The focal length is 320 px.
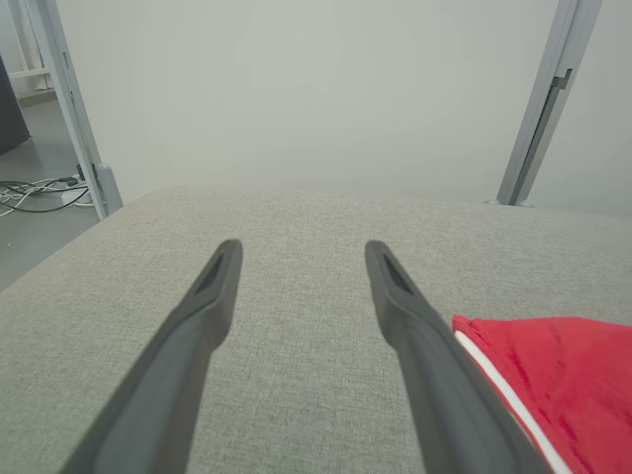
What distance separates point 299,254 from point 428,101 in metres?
0.481

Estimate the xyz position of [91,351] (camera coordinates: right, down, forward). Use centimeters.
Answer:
(-14.9, 7.6, 21.1)

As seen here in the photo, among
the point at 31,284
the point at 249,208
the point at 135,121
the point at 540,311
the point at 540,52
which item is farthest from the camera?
the point at 135,121

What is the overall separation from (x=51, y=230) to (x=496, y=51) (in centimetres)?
136.4

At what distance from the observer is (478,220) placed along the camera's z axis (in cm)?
36.1

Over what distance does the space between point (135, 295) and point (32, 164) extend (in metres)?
1.848

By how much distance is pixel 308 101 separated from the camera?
0.660 meters

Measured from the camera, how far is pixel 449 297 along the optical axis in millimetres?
249

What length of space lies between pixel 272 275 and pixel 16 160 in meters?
2.054

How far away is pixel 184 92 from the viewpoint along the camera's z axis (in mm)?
704

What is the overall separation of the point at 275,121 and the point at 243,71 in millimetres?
117

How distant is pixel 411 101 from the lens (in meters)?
0.623

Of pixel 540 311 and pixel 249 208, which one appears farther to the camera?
pixel 249 208

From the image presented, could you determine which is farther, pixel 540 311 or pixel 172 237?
pixel 172 237

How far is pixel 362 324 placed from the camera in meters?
0.227

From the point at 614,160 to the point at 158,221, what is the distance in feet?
2.663

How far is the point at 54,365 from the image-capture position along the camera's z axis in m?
0.203

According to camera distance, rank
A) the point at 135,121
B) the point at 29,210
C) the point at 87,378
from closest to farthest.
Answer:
the point at 87,378
the point at 135,121
the point at 29,210

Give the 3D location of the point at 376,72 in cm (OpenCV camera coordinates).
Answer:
(11.5, -31.4, 60.6)

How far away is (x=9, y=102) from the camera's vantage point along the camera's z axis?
1.634 m

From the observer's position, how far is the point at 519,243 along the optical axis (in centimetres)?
31.6

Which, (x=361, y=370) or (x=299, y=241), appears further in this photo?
(x=299, y=241)

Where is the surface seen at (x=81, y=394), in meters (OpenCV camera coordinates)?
(-0.137, 0.092, 0.186)
